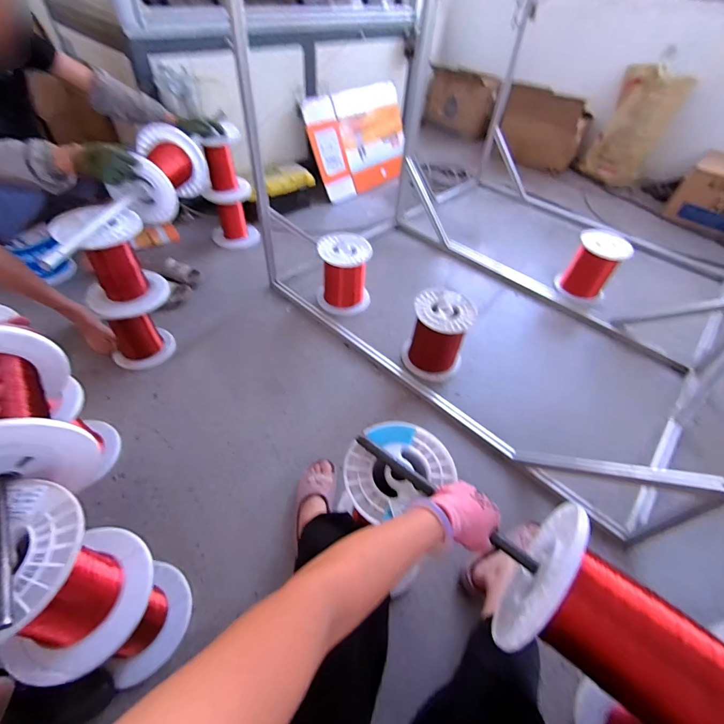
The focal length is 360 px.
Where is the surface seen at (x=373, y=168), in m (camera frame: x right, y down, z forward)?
(0.066, -1.111, 2.091)

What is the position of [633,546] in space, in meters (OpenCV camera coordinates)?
(0.671, 0.455, 0.897)

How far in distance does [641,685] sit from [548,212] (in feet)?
6.39

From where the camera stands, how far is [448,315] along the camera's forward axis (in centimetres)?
111.9

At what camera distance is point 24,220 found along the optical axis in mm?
1235

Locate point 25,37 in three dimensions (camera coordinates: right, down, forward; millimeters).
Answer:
(-938, -906, 1014)

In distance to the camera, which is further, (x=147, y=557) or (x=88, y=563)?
(x=147, y=557)

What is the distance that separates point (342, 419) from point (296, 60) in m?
1.67

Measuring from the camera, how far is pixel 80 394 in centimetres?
83.6

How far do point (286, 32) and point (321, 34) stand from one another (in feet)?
0.68

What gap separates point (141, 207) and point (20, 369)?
668mm

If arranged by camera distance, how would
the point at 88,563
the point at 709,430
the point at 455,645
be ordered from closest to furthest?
the point at 88,563 → the point at 455,645 → the point at 709,430

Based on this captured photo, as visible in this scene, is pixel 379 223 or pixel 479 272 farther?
pixel 379 223

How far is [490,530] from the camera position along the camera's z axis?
47.6cm

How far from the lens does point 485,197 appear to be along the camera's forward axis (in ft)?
6.78

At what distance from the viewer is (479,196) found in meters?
2.08

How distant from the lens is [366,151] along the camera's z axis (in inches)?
80.58

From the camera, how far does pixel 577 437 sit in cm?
112.1

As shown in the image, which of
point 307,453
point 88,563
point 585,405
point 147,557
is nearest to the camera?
point 88,563

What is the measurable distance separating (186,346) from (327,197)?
1178 millimetres

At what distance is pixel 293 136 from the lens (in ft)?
6.01

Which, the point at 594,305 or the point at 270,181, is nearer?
the point at 594,305

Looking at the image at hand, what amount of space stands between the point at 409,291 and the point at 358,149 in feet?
3.36
